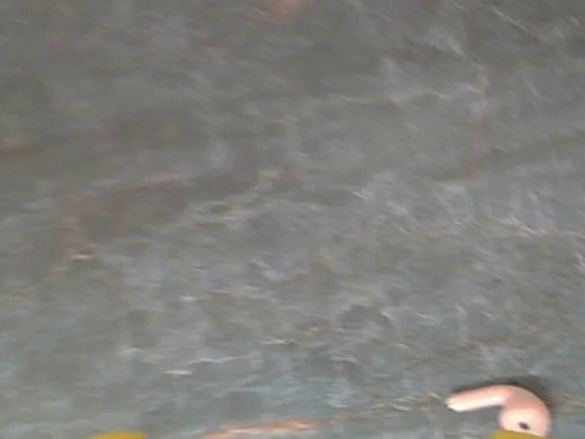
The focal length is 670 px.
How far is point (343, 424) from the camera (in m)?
0.246
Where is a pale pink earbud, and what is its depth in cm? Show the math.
Position in the image: (523, 412)
Opposite edges: (451, 395), (551, 415)
Span in the image = √((551 − 451)² + (415 − 395)²) = 102 px
Real span ≈ 3.3 cm
Distance from the camera = focal length × real span ÷ span in the image = 670 × 3.3 ÷ 102 = 21.7 cm
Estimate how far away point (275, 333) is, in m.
0.259
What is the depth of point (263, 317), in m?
0.261
